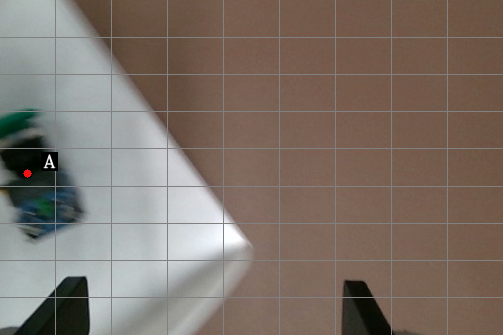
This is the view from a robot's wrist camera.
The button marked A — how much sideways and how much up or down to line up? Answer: Left: 13.6 cm / up: 1.8 cm
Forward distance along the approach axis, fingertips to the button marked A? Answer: About 13.0 cm
